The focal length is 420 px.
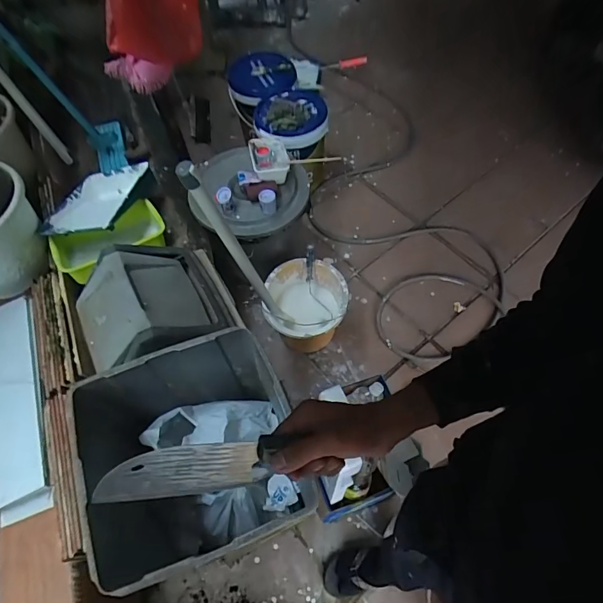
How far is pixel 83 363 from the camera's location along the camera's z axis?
113.0 cm

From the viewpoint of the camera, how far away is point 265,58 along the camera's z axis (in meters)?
1.675

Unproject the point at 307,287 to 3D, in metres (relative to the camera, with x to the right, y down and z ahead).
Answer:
(0.021, -0.048, 1.464)

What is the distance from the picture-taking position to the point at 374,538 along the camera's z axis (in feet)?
3.964

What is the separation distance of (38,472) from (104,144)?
1186mm

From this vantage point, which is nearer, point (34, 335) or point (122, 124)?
point (34, 335)

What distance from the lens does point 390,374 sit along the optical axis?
1.423 m

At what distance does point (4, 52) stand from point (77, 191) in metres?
0.451

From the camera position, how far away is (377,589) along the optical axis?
3.751 ft

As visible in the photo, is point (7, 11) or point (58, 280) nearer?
point (58, 280)

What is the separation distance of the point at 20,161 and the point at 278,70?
3.313 feet

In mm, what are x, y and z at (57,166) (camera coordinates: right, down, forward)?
(-896, -497, 1529)

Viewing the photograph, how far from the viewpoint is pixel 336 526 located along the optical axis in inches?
48.64

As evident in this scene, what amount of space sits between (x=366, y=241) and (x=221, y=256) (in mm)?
593

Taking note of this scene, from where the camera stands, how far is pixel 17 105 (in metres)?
1.396

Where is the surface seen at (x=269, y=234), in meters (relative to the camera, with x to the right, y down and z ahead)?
(-0.103, -0.215, 1.325)

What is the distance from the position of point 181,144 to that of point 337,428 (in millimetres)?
1652

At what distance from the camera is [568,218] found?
1.727 metres

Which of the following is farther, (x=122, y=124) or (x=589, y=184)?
(x=589, y=184)

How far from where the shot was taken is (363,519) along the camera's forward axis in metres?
1.235

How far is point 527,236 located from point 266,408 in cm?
149.3

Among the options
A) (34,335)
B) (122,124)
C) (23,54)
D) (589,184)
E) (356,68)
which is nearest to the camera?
(34,335)

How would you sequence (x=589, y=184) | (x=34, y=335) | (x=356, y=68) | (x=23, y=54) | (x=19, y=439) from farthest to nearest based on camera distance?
(x=356, y=68) → (x=589, y=184) → (x=23, y=54) → (x=34, y=335) → (x=19, y=439)
